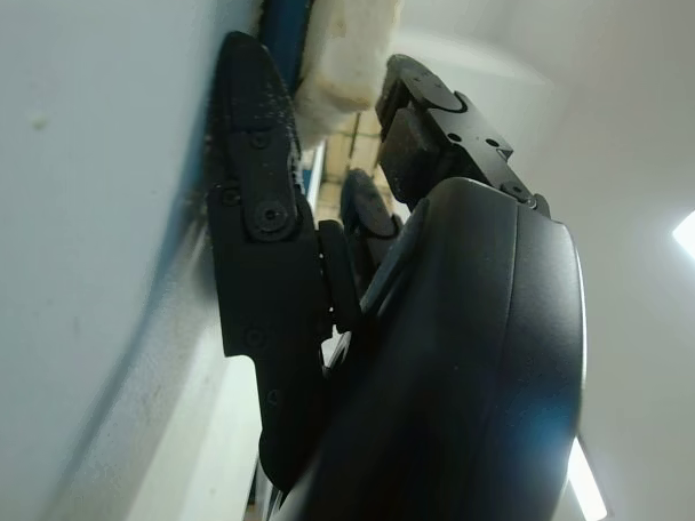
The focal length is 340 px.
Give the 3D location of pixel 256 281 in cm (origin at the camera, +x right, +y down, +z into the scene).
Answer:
(-2.0, 0.5, 7.4)

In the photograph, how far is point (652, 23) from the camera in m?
2.129

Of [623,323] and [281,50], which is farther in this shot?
[623,323]

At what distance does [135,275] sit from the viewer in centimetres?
6.4

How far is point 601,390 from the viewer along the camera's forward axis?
2.386m

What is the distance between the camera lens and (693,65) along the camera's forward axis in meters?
1.950

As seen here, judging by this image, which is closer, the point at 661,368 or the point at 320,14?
the point at 320,14

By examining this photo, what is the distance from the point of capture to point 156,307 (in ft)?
0.249

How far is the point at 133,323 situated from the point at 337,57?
9.1cm

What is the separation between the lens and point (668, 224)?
207.2 centimetres

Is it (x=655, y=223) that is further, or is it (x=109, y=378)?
(x=655, y=223)

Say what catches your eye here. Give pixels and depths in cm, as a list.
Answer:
- bread (344, 56): 10.3 cm

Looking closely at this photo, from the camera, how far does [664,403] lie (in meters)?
2.084

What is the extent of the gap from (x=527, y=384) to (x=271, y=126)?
74 millimetres

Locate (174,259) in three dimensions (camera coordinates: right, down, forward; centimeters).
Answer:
(-4.1, 0.0, 8.0)

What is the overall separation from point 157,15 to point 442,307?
6.6 cm

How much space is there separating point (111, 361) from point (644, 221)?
9.389ft

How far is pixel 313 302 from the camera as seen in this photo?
0.247 ft
